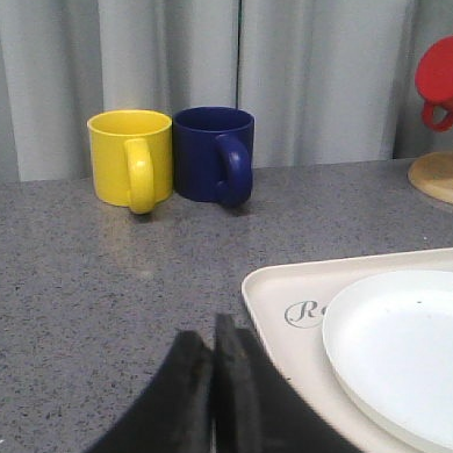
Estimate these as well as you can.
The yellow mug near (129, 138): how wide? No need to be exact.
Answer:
8 cm
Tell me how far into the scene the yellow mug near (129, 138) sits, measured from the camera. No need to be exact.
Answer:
56 cm
